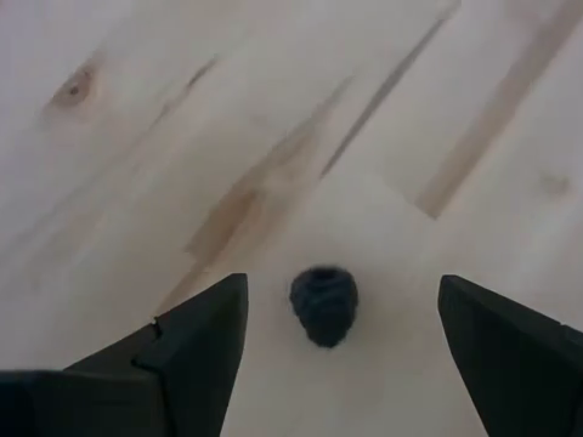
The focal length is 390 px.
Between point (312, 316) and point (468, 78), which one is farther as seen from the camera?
point (468, 78)

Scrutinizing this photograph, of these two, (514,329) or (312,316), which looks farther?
(312,316)

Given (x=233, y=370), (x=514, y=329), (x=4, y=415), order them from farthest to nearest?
1. (x=233, y=370)
2. (x=514, y=329)
3. (x=4, y=415)

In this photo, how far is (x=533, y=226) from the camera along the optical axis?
15.7 cm

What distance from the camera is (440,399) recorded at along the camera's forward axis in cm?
15.0

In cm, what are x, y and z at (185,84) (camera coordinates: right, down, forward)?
(-3.8, -4.8, 14.2)

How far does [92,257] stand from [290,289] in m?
0.069

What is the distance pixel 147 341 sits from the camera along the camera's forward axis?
68mm

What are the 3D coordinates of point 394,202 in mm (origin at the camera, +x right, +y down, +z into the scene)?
(40, -6, 150)

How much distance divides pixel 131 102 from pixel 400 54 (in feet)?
0.334

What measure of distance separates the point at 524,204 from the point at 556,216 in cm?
1.6

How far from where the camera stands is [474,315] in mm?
85

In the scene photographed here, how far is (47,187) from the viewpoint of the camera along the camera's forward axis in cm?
13.6

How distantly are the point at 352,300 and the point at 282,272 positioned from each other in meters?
0.028

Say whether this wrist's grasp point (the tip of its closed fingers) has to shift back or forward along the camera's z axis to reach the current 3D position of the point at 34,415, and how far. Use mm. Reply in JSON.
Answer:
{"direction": "back", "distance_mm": 72}

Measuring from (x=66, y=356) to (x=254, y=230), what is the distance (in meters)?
0.076

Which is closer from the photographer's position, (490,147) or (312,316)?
(312,316)

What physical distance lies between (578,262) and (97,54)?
0.204m

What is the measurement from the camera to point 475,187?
154 mm

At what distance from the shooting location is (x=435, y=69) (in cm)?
15.4

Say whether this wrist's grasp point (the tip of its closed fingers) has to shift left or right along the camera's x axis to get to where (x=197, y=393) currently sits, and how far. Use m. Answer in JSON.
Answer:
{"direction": "left", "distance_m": 0.032}

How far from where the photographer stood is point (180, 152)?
14.1 centimetres

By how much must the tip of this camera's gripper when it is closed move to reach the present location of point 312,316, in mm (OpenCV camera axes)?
(-8, 12, 19)

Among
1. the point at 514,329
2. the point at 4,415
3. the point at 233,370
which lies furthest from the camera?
the point at 233,370

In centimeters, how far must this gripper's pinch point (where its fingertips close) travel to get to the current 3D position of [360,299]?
4.1

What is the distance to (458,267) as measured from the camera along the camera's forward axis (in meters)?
0.153

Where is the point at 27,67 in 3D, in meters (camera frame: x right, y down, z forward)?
(-0.089, -0.051, 0.136)
